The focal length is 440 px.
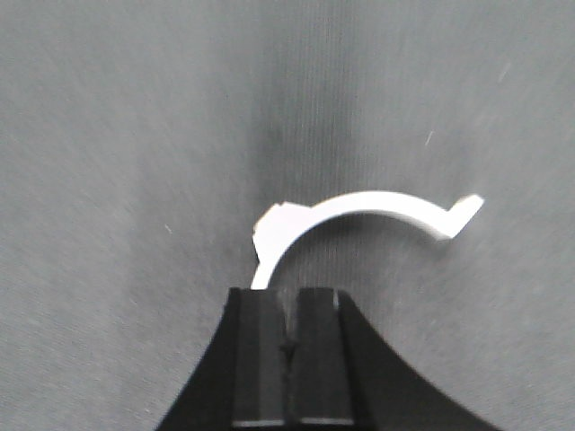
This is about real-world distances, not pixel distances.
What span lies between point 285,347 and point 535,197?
0.202m

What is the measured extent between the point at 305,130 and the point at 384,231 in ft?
0.237

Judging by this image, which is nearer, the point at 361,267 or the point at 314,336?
the point at 314,336

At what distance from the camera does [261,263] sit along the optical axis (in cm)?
22.2

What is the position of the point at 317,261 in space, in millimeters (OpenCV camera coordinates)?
(17, 33, 244)

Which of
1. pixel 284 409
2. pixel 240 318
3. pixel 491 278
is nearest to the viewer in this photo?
pixel 284 409

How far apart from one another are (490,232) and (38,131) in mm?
263

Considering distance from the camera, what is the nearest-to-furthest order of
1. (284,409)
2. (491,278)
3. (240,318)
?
(284,409) < (240,318) < (491,278)

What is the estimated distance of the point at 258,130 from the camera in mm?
257

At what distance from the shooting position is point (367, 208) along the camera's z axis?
9.16 inches

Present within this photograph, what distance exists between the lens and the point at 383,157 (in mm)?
249

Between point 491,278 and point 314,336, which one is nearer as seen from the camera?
point 314,336

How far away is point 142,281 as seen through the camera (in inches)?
9.77

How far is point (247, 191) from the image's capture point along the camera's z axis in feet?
0.826

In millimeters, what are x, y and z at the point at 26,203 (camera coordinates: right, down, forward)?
(-150, 1, 259)

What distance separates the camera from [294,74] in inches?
10.24

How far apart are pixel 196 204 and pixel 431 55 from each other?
0.520ft

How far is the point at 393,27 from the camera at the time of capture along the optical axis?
259 millimetres

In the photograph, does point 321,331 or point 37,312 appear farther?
point 37,312

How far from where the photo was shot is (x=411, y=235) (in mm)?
241

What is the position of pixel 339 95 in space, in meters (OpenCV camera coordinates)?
(0.030, -0.061, 0.256)

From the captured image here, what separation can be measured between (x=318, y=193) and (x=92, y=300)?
139mm

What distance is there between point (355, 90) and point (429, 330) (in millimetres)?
138
